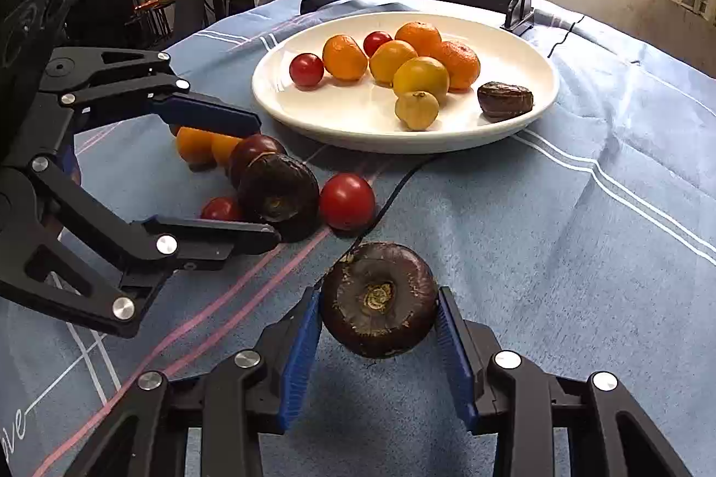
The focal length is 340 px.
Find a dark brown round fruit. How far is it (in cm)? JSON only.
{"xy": [377, 301], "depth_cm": 11.0}
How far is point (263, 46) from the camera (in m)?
0.357
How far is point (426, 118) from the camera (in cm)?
21.0
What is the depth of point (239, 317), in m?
0.148
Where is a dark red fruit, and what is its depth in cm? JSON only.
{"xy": [259, 143], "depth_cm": 16.7}
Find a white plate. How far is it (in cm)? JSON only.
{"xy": [353, 116], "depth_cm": 24.2}
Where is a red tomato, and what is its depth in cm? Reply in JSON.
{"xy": [347, 205], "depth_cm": 16.5}
